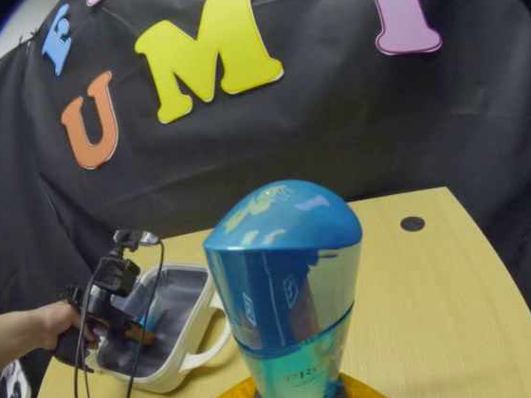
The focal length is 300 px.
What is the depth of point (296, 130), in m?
0.65
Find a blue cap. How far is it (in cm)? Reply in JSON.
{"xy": [283, 244], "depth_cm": 6.3}
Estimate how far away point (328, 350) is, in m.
0.09
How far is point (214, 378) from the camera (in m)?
0.42
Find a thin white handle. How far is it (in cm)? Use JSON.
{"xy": [195, 359], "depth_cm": 42.0}
